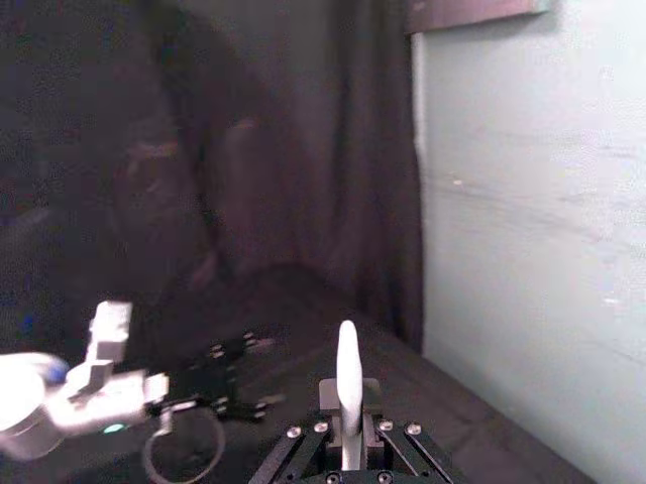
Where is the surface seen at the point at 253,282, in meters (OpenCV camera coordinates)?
(-0.157, 0.092, 0.915)

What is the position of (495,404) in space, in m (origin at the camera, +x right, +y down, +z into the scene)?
(0.421, 0.396, 0.963)

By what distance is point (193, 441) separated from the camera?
53.1cm

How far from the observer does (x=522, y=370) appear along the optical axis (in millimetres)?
860

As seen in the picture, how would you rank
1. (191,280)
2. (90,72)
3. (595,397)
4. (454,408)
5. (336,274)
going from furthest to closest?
(336,274), (191,280), (595,397), (90,72), (454,408)

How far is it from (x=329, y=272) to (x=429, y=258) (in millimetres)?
253

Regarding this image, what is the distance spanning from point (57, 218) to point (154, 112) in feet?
0.892

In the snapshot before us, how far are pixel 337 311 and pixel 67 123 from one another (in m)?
0.594

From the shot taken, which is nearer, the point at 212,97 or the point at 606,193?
the point at 606,193

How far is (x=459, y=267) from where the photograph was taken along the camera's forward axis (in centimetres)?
92.4

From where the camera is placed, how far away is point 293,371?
24.87 inches

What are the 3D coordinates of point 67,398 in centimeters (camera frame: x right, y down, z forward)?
(-26.3, 16.1, 40.6)

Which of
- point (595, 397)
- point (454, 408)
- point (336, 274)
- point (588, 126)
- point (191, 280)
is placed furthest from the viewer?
point (336, 274)

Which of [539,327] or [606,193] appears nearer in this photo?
[606,193]

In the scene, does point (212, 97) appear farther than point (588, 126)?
Yes

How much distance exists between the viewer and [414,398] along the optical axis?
55.9 centimetres

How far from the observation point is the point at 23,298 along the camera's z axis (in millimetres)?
773

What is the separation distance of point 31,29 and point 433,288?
962 mm

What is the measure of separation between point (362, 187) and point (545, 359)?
53.0 cm

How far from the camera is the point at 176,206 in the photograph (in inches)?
32.60

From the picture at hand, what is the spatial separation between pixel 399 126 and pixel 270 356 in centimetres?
54.7

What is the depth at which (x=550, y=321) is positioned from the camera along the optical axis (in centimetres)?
76.4

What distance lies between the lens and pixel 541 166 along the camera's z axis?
0.686 meters
